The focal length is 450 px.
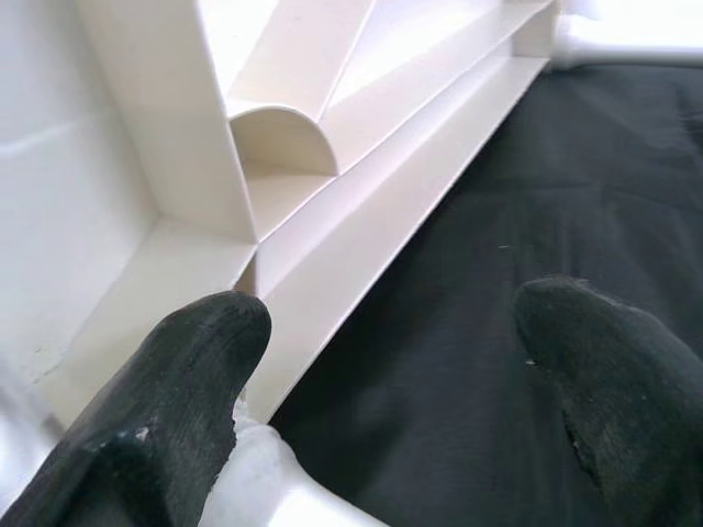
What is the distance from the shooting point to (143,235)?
0.12 meters

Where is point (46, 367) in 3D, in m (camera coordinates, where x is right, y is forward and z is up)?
(-0.072, 0.104, -0.026)

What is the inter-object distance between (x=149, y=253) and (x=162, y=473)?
0.07 metres

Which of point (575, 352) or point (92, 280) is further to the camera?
point (92, 280)

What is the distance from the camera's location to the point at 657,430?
0.06m

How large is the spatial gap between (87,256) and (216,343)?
5.6cm

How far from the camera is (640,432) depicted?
0.209 ft

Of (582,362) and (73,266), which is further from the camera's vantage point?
(73,266)

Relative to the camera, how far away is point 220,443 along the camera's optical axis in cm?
8.0

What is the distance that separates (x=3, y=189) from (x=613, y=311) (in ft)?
0.39

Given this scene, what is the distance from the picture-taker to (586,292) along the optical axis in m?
0.09

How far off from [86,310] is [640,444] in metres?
0.12

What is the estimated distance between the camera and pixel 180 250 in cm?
11.8

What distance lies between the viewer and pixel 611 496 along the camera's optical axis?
7.3cm

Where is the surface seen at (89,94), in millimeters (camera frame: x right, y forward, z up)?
(-58, 98, 36)

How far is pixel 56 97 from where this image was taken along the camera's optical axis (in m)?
0.09

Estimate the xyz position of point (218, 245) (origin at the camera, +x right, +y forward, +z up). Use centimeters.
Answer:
(-3.5, 11.7, 0.3)

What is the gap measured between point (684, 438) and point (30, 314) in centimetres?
12.5

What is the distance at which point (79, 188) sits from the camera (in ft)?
0.34

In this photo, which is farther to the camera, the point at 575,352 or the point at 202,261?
the point at 202,261
